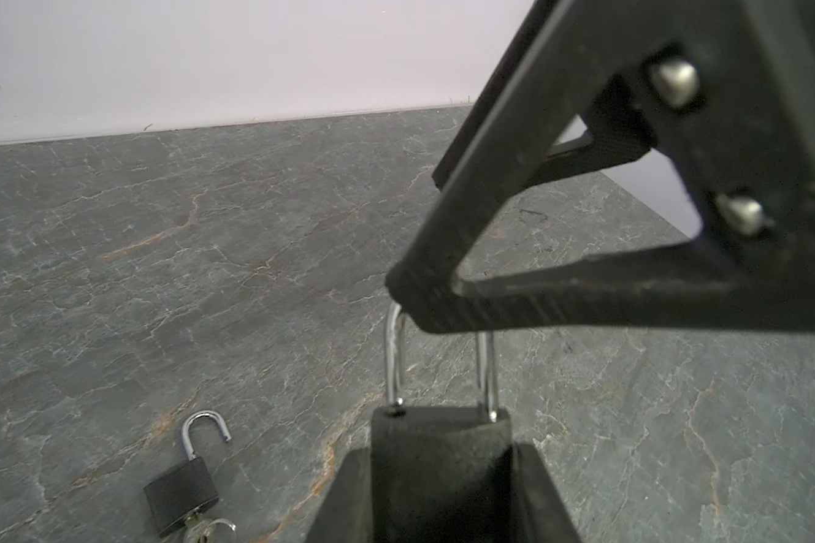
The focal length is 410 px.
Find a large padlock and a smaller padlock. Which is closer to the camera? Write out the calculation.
Large padlock: at (440, 448), depth ~ 8.9 cm
Smaller padlock: at (182, 494), depth ~ 24.5 cm
Depths: 8.9 < 24.5
Answer: large padlock
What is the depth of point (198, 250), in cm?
39.1
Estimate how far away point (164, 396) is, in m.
0.292
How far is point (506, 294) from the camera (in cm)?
7.9
